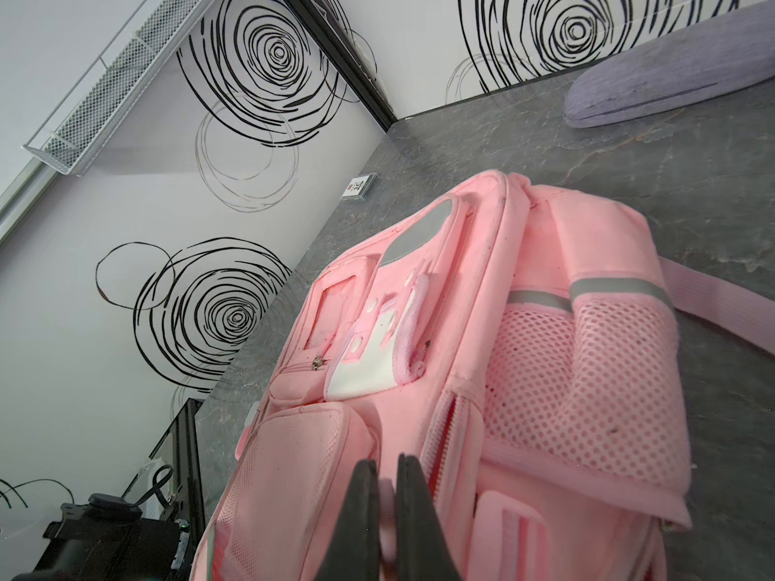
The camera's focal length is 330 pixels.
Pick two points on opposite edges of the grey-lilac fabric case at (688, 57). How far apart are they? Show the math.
Real size ≈ 6.1 cm
Endpoints: (679, 30), (702, 100)
Size in pixels = √((702 − 679)² + (100 − 30)²) = 74 px
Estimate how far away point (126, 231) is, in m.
0.57
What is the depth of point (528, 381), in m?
0.14
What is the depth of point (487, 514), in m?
0.12
